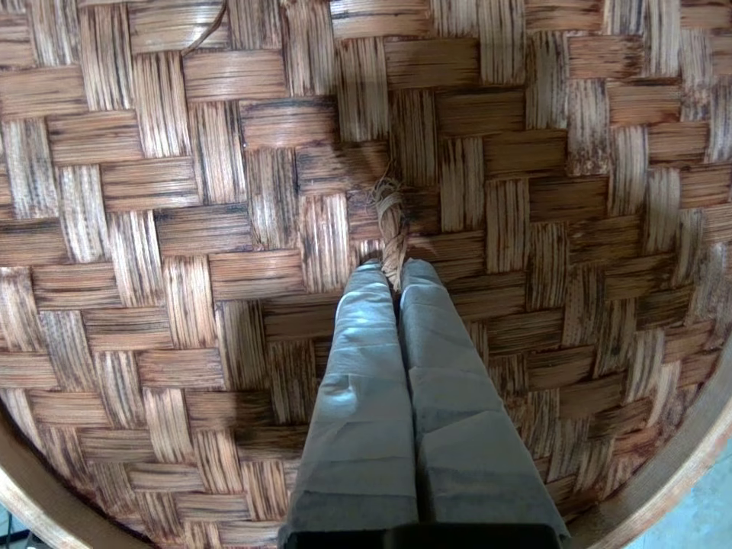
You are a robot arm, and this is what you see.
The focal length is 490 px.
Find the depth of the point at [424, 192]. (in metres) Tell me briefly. Looks like 0.142 metres.
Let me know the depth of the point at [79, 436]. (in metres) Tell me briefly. The depth is 0.155 metres.
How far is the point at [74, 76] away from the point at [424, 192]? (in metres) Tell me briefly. Looks like 0.099 metres.
